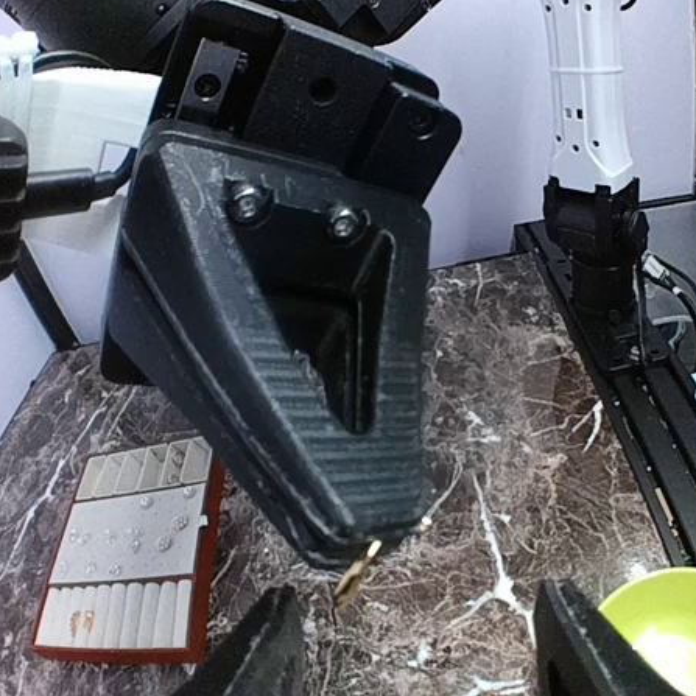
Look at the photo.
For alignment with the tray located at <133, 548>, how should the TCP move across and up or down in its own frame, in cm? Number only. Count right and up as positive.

(-22.2, -22.2)

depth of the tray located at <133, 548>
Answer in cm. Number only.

36.3

